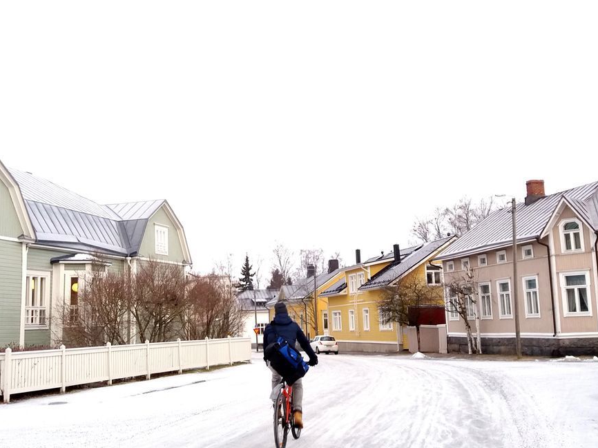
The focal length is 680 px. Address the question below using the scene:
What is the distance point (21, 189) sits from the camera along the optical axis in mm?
27806

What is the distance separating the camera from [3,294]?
23967mm

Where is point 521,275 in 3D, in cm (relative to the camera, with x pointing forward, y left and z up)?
(3391, -1092, -253)

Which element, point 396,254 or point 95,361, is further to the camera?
point 396,254

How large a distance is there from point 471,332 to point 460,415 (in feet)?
88.0

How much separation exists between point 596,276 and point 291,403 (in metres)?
24.6

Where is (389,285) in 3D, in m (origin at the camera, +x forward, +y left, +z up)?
(46.43, -6.11, -4.15)

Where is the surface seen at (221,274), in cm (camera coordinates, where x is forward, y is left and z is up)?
(3249, 373, -244)

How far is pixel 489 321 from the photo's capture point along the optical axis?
36.4m

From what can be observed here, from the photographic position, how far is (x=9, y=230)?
24.5 m

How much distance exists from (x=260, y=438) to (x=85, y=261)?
1919cm

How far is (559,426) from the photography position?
33.5 feet

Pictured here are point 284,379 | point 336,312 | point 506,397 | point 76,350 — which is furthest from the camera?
point 336,312

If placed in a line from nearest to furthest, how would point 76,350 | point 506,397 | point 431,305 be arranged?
point 506,397, point 76,350, point 431,305

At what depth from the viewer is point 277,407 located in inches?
336

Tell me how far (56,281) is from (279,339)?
20.5m

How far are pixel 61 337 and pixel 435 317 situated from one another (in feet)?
91.3

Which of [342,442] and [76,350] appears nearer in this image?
[342,442]

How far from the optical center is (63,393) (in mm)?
16986

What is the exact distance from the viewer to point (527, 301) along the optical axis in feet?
109

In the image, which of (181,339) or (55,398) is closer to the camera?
(55,398)

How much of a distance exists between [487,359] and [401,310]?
531 inches

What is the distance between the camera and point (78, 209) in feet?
106
